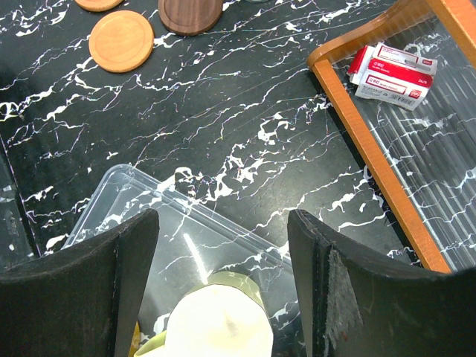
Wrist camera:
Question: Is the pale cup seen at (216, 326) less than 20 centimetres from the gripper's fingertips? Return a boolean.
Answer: True

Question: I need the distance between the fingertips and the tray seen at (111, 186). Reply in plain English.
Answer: 25.0 centimetres from the fingertips.

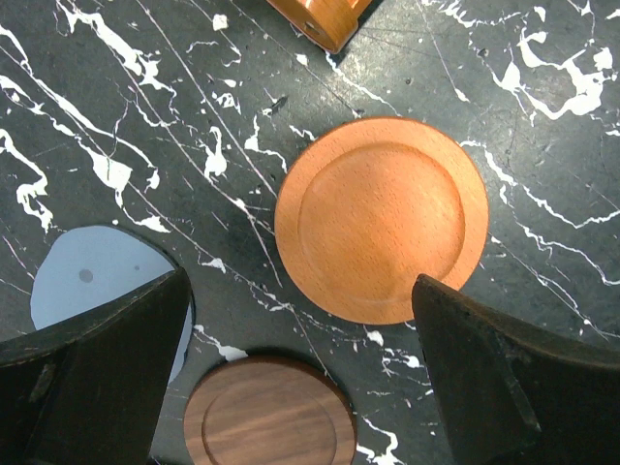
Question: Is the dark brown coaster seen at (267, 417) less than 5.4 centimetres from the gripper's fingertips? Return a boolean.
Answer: False

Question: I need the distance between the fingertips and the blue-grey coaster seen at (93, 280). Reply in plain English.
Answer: 10.5 centimetres from the fingertips.

